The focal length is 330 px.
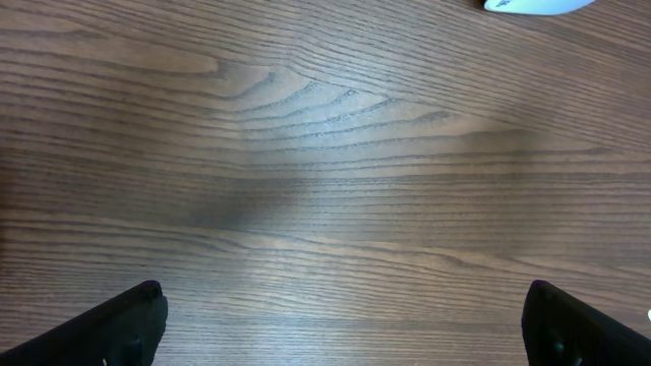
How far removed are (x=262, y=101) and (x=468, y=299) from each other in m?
0.263

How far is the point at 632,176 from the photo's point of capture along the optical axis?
13.32 inches

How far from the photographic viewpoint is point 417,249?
0.294 m

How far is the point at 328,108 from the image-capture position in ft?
0.829

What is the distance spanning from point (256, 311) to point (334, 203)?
108 millimetres

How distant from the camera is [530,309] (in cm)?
8.7

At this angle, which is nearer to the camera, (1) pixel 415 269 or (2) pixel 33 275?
(2) pixel 33 275

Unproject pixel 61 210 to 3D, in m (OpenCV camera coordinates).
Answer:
(-0.181, 0.019, 0.223)

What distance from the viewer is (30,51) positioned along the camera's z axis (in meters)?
0.203

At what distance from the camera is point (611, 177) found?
0.332 meters

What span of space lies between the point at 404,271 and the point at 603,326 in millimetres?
237

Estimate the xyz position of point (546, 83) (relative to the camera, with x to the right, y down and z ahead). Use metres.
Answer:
(0.198, -0.090, 0.294)

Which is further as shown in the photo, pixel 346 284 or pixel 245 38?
pixel 346 284

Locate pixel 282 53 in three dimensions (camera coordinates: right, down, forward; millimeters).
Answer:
(-32, -94, 238)

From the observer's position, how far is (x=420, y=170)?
0.920ft

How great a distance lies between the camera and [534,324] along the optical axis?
0.279 ft

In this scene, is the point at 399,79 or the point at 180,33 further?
the point at 399,79

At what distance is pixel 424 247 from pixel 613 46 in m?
0.257

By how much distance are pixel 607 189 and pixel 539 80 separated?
0.144 metres

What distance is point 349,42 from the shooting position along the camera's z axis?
24.7cm

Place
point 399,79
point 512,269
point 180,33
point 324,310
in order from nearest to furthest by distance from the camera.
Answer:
point 180,33 → point 399,79 → point 324,310 → point 512,269

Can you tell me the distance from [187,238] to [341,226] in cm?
11.9

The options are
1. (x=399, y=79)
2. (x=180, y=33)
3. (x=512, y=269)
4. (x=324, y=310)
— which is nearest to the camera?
(x=180, y=33)
